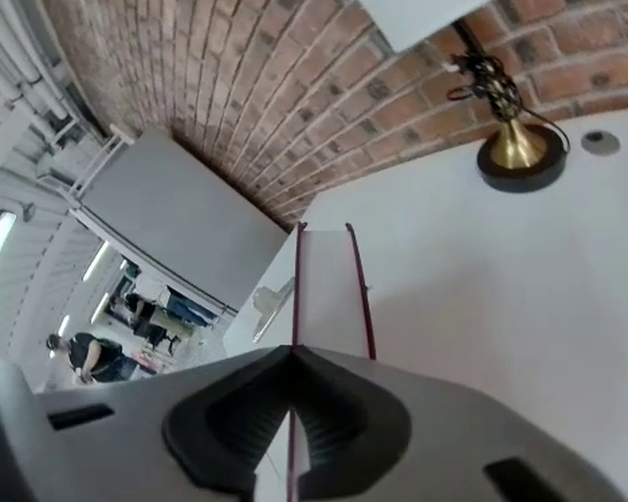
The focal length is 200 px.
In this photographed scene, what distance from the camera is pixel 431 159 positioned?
0.373m

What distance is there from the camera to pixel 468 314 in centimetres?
18.7

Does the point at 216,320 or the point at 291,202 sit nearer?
the point at 291,202

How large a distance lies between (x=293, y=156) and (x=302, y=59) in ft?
1.034

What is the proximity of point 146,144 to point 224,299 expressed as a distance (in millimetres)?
822

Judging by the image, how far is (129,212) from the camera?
0.647m

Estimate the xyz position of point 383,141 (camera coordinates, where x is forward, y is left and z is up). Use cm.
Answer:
(42.2, -16.2, 24.7)

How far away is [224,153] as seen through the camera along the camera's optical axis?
791 mm

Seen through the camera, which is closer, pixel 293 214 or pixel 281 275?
pixel 281 275

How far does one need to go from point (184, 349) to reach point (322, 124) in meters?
4.343

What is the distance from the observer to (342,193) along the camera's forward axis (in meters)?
0.588

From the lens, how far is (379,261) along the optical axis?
336 mm

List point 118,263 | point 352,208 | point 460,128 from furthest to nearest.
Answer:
point 118,263
point 352,208
point 460,128

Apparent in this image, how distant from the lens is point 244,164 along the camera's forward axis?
79.6 cm

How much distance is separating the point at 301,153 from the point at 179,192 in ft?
1.939

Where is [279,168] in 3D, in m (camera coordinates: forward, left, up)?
(0.710, 0.123, 0.307)

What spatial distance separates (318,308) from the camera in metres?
0.128
